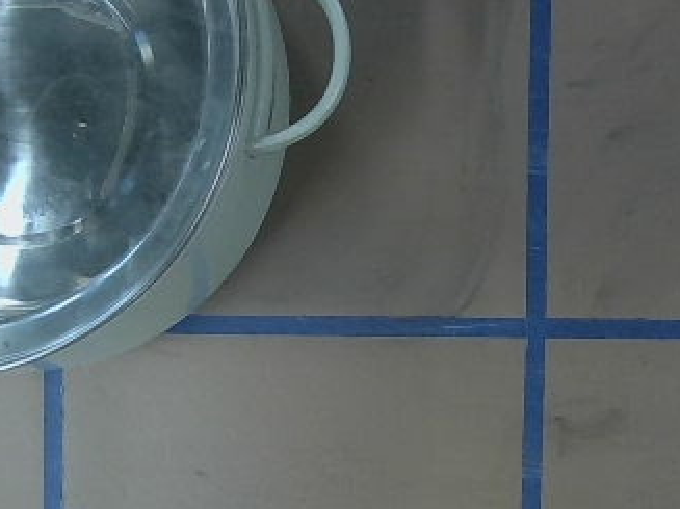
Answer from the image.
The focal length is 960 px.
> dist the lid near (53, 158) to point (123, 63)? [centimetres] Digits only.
5.3
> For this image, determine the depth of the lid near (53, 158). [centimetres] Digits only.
43.6
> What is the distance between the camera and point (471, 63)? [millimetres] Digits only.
480
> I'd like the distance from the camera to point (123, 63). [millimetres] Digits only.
432
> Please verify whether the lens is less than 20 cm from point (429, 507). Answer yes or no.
No.
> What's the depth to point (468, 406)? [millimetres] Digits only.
475
